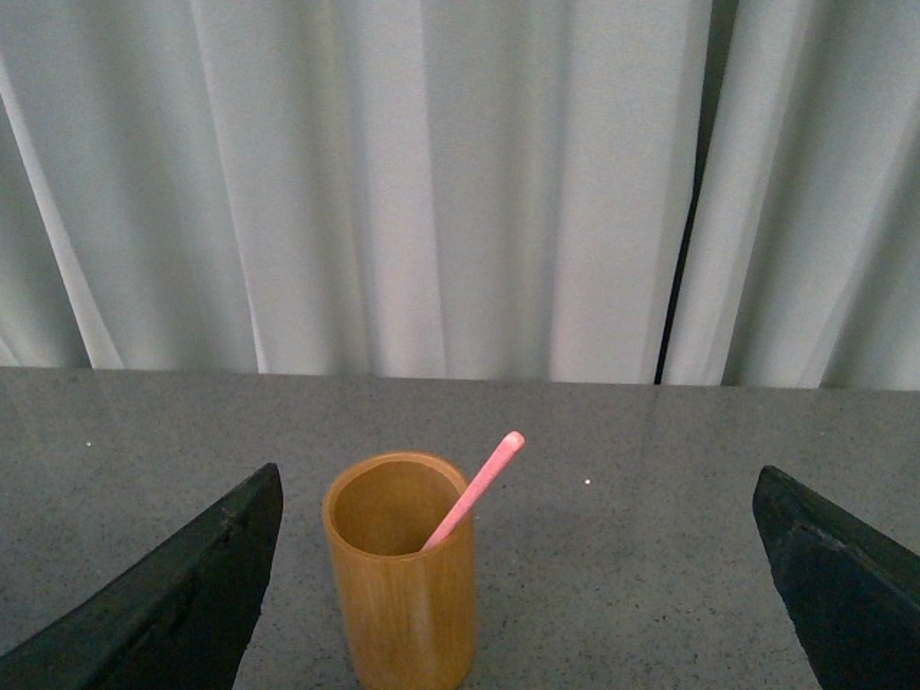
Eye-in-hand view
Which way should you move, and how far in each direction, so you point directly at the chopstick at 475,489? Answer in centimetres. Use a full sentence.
For the TCP to aim directly at the chopstick at 475,489, the required in-plane correction is 0.2 cm to the left and 11.0 cm down.

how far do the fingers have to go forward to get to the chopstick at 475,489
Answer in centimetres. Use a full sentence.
For the fingertips to be even with the chopstick at 475,489, the arm must advance 11.3 cm.

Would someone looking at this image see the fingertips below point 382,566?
No.

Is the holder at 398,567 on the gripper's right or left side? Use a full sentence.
The lateral correction needed for the holder at 398,567 is to the left.

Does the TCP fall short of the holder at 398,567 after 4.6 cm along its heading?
yes

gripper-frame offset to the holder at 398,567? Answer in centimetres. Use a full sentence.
The hand-frame displacement from the fingertips to the holder at 398,567 is 3.9 cm to the left, 16.0 cm down and 11.2 cm forward.

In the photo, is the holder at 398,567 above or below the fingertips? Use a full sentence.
The holder at 398,567 appears below the fingertips in the photo.

